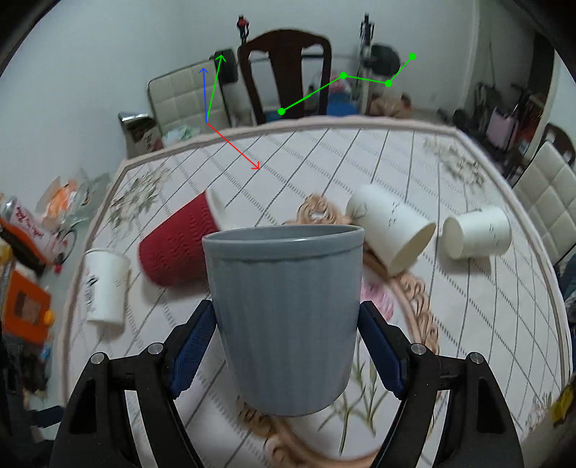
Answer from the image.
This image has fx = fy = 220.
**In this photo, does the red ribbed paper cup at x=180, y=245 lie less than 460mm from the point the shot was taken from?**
Yes.

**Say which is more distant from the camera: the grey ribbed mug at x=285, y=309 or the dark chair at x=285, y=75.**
Farther: the dark chair

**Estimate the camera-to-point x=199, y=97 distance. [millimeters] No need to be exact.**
Roughly 898mm.

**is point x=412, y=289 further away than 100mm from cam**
Yes.

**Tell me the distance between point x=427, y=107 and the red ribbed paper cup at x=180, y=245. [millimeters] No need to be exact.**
Close to 2928mm.

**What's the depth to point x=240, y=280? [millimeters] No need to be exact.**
Close to 81mm.

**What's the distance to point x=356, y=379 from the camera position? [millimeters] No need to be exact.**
Point x=356, y=379 sits about 174mm away.

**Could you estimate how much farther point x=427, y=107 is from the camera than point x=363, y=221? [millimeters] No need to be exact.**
I'd say 1636mm.

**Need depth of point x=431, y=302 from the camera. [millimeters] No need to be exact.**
That's 204mm.

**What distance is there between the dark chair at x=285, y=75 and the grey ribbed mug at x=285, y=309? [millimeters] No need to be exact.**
Approximately 1056mm.

